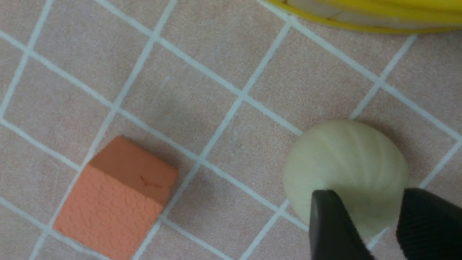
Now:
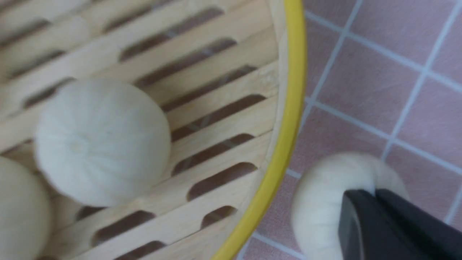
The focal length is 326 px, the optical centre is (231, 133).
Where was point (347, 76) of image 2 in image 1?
out of view
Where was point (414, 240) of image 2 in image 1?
on the gripper
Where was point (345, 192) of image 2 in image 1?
moved
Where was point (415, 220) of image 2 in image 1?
on the gripper
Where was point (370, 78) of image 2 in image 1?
out of view
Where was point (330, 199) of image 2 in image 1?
moved
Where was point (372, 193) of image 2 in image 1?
on the gripper
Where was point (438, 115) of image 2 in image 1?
out of view
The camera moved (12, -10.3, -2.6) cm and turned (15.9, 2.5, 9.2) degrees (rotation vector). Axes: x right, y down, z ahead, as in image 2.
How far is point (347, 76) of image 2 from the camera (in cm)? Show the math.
Same point in image 1: out of view, so can't triangulate
Estimated depth: about 17.5 cm
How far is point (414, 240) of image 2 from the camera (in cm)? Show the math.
Same point in image 1: it moves with the camera, so can't triangulate
Estimated depth: about 8.6 cm
